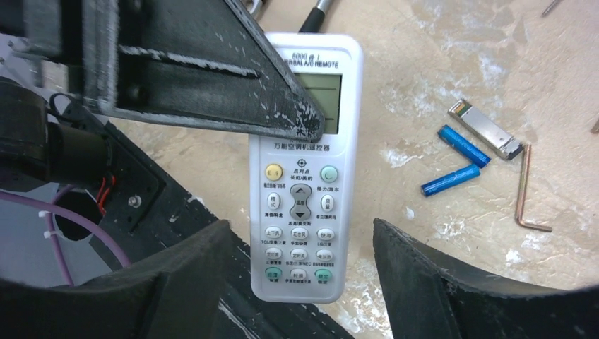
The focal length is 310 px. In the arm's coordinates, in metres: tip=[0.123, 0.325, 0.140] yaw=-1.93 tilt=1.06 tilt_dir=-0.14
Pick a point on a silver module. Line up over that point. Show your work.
Silver module: pixel (500, 140)
Where the gripper would land: (301, 227)
Gap right in the image ≈ 0.113 m
Gap up in the image ≈ 0.065 m
Image right, in the arm's axes = (cos(yaw), sin(yaw)) = (cos(-1.93), sin(-1.93)) = (-0.352, -0.936)
Image up, in the arm's axes = (-sin(yaw), cos(yaw)) = (0.936, -0.352)
Move = gap right × image right + gap up × image up = 0.113 × (-0.352, -0.936) + 0.065 × (0.936, -0.352) = (0.021, -0.129) m
Target = tip + move = (0.123, 0.325) + (0.021, -0.129) = (0.144, 0.196) m
Distance to move = √(0.021² + (-0.129)²) = 0.131 m
Lined up before moving (within 0.02 m)? 0.131 ≥ 0.02, so no
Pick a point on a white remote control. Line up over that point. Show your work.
White remote control: pixel (300, 171)
Where the gripper would land: (301, 227)
Gap right in the image ≈ 0.005 m
Gap up in the image ≈ 0.026 m
Image right, in the arm's axes = (cos(yaw), sin(yaw)) = (cos(-1.93), sin(-1.93)) = (-0.352, -0.936)
Image up, in the arm's axes = (-sin(yaw), cos(yaw)) = (0.936, -0.352)
Move = gap right × image right + gap up × image up = 0.005 × (-0.352, -0.936) + 0.026 × (0.936, -0.352) = (0.023, -0.014) m
Target = tip + move = (0.123, 0.325) + (0.023, -0.014) = (0.146, 0.311) m
Distance to move = √(0.023² + (-0.014)²) = 0.027 m
Lined up before moving (within 0.02 m)? 0.027 ≥ 0.02, so no
